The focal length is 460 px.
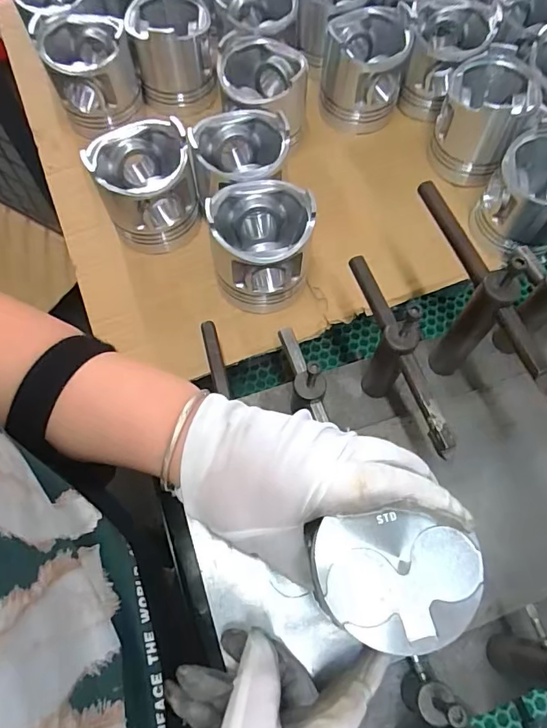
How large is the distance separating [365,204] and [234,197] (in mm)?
156

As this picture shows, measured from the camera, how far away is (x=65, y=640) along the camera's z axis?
16.4cm

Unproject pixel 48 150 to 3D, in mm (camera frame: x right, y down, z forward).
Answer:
(-245, -232, 519)

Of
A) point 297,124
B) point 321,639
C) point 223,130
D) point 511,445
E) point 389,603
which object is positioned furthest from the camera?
point 297,124

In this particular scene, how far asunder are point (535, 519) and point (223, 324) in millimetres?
290

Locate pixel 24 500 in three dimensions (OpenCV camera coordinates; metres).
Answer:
(-0.097, 0.053, 0.179)

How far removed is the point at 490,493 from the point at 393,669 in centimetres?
13.8

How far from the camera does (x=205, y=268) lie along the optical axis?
444 millimetres

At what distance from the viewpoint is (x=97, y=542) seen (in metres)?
0.238

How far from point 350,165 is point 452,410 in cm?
30.1

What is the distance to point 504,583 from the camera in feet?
1.003

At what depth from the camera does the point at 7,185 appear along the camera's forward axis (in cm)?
131.0

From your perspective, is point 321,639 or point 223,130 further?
point 223,130

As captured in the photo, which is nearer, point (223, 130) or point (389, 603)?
point (389, 603)

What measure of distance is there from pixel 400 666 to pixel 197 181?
40.4cm

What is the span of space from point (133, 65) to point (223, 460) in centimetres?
46.7

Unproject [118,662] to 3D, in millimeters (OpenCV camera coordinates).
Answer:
(-65, 125, 189)

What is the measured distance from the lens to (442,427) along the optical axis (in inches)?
11.10

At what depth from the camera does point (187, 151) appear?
0.397m

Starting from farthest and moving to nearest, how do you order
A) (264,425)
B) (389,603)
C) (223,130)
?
1. (223,130)
2. (264,425)
3. (389,603)

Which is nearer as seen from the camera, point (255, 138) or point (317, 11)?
point (255, 138)

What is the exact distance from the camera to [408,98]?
0.530 meters

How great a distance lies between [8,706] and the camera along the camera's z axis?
120mm
